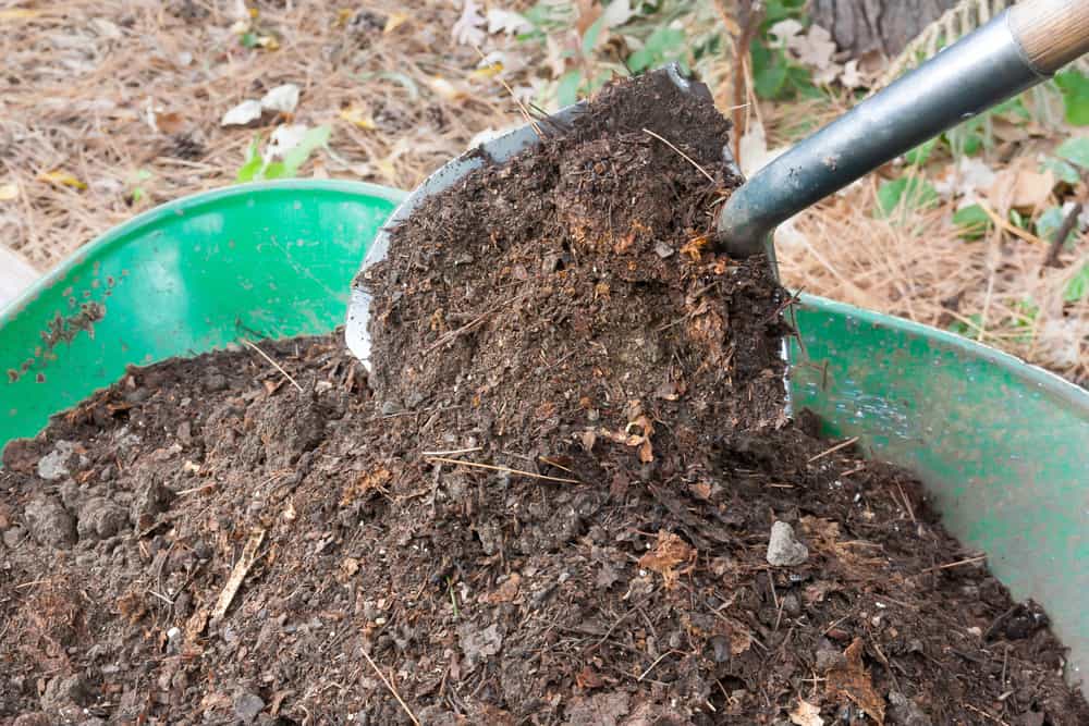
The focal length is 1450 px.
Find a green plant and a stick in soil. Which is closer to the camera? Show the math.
Green plant: at (286, 162), depth ≈ 142.9 cm
Stick in soil: at (503, 469), depth ≈ 89.2 cm
Compare the depths: 89.2 < 142.9
Answer: stick in soil
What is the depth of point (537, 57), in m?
1.693
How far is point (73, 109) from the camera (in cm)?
164.2
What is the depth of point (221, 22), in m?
1.770
